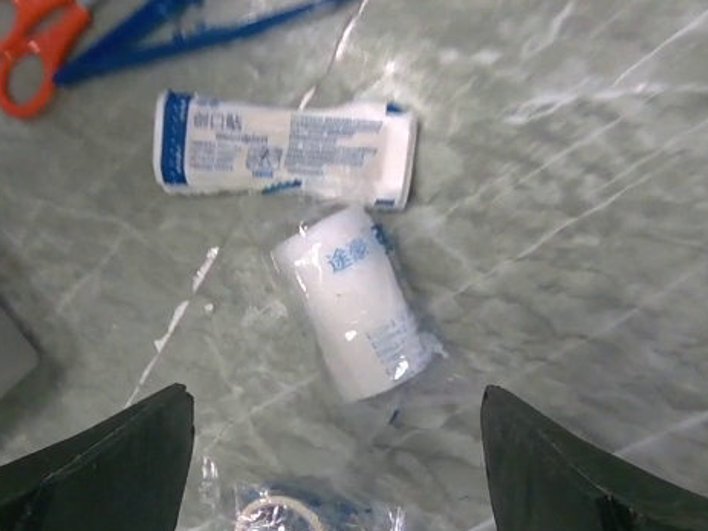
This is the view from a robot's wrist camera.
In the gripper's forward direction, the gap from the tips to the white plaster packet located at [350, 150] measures 79 mm.
